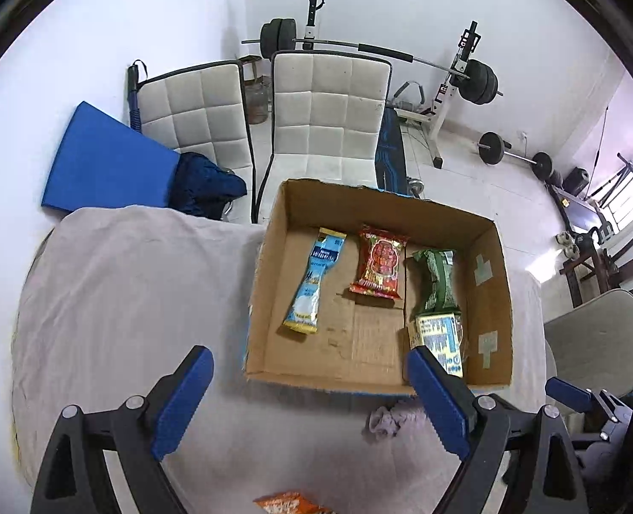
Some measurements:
[INFO] which nearer the spot at (163, 263) or the spot at (236, 464): The spot at (236, 464)
